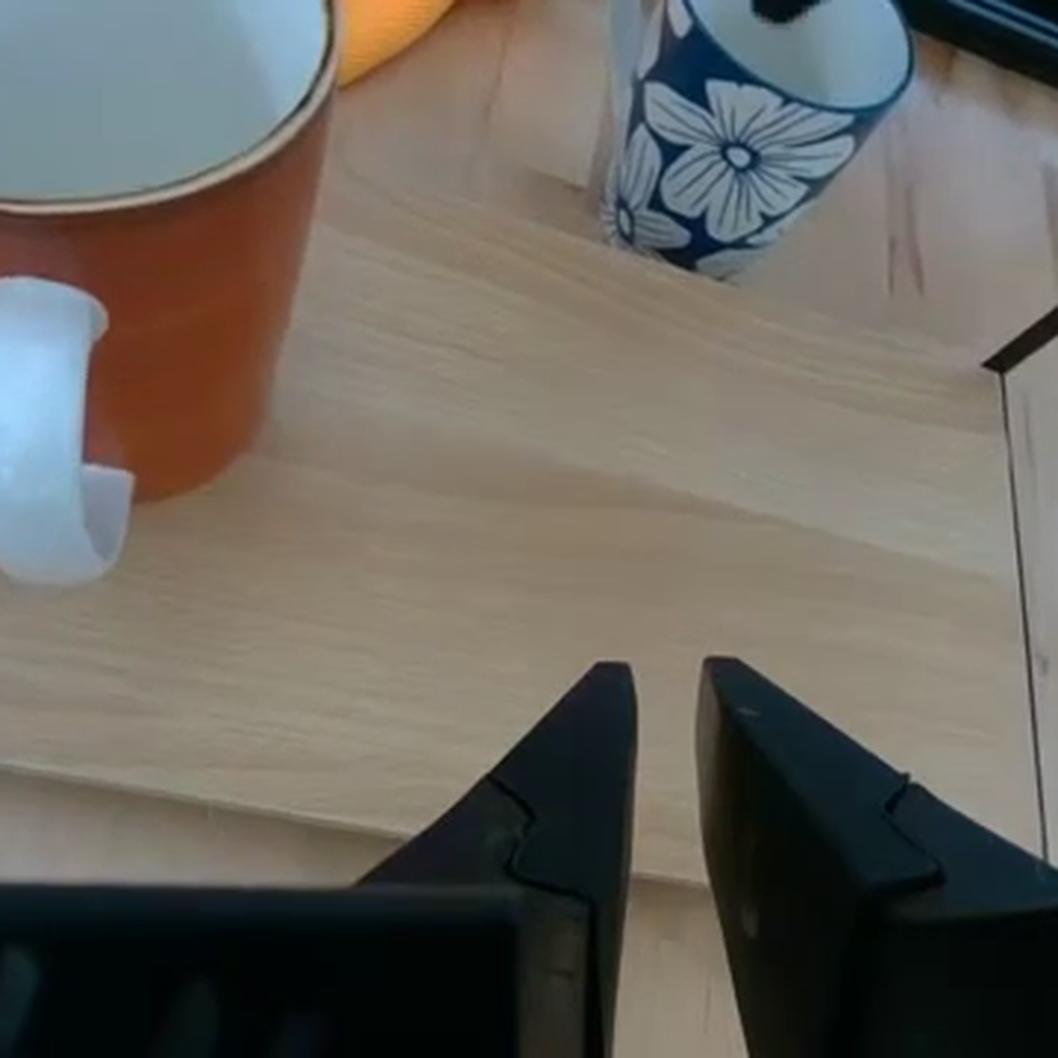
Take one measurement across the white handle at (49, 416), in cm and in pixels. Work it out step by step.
True size ≈ 4.7 cm
Opposite edges: (49, 283), (49, 583)
Size in pixels = 583 - 283 = 300 px
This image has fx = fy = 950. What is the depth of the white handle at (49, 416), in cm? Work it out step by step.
Depth = focal length × true size / size in pixels = 950 × 4.7 / 300 = 14.9 cm
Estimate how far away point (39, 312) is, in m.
0.139
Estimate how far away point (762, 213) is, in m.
0.330
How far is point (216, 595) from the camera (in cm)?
23.6
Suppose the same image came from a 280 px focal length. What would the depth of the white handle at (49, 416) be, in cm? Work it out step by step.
Depth = focal length × true size / size in pixels = 280 × 4.7 / 300 = 4.4 cm
